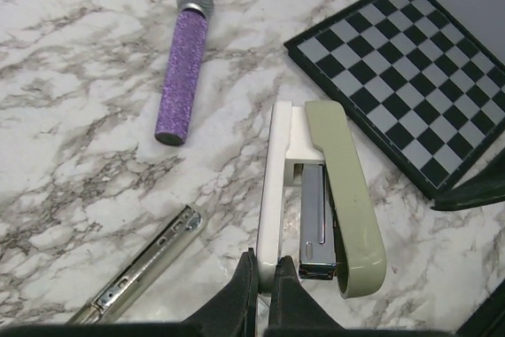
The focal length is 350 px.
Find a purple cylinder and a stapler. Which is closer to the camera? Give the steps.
Purple cylinder: at (190, 35), depth ≈ 44.5 cm
Stapler: at (312, 151), depth ≈ 16.1 cm
Comparison: 16.1 < 44.5
Answer: stapler
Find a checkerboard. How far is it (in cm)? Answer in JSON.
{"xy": [418, 83], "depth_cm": 53.6}
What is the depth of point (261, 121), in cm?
47.2
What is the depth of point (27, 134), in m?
0.394
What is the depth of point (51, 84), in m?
0.420
